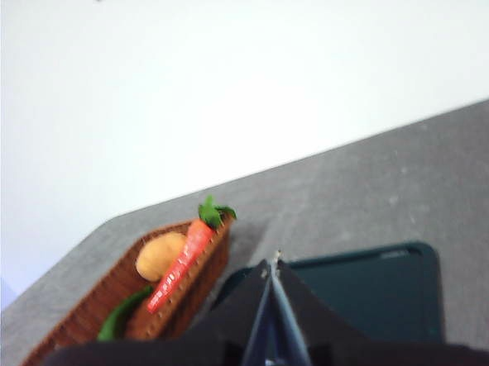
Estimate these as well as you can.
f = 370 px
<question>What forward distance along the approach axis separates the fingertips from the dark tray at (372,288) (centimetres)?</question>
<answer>22.1 cm</answer>
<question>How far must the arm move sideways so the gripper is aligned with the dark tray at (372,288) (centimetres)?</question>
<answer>Right: 10.4 cm</answer>
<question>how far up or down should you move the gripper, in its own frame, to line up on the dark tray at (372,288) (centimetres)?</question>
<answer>Down: 15.6 cm</answer>
